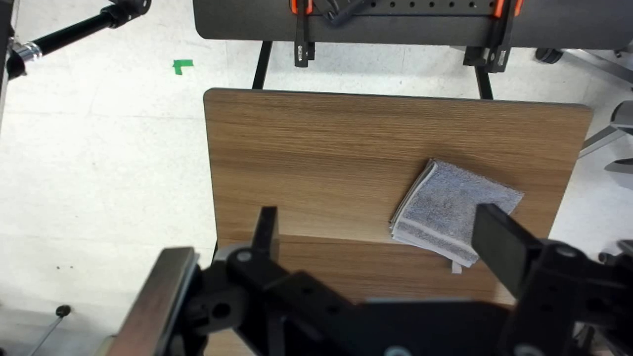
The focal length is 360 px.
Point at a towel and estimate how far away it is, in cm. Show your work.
Pixel: (447, 202)
Endpoints: (432, 251), (476, 174)
Apparent size = √((476 − 432)² + (251 − 174)²) = 89 px
Actual size ≈ 17.0 cm
Depth = focal length × actual size / apparent size = 360 × 17.0 / 89 = 68.8 cm
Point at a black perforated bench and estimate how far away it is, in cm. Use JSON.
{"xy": [420, 26], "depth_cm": 55.5}
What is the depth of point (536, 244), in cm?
12.6
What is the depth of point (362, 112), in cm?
62.2
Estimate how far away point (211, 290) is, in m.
0.109
